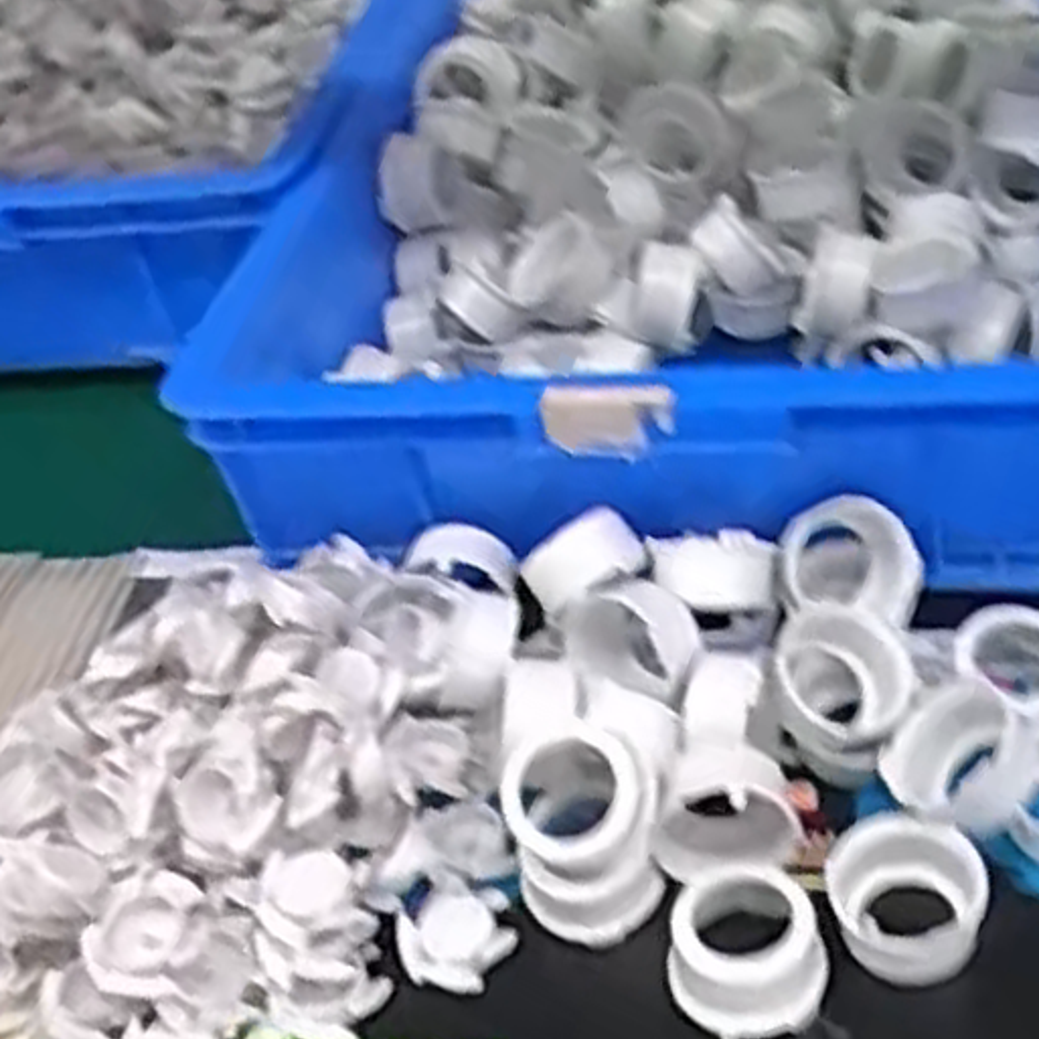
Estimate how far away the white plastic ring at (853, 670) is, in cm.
54.6
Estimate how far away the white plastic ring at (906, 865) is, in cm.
50.0
